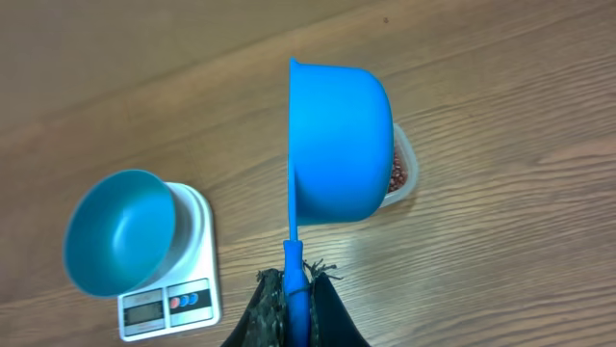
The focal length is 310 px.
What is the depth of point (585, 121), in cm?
43.0
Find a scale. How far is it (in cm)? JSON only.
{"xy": [171, 306], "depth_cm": 44.2}
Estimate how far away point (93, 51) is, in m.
0.560
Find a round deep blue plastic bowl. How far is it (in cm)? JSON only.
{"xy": [120, 230], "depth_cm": 47.5}
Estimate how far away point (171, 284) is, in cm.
45.1
